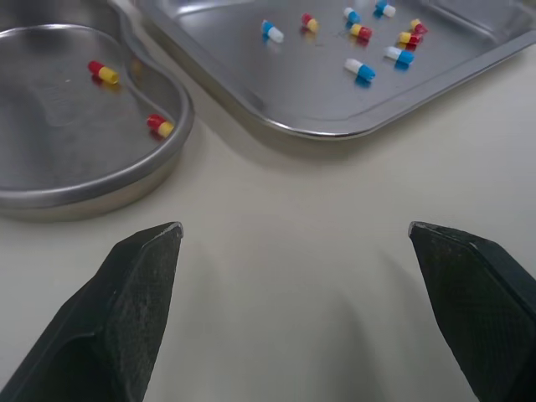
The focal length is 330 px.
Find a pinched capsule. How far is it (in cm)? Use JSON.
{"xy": [360, 31], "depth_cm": 26.5}
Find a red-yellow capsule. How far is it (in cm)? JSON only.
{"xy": [157, 123], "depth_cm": 16.2}
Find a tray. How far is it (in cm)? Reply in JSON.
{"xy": [80, 155], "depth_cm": 15.1}
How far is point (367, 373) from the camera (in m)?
0.115
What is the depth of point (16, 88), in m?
0.175
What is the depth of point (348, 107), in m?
0.206
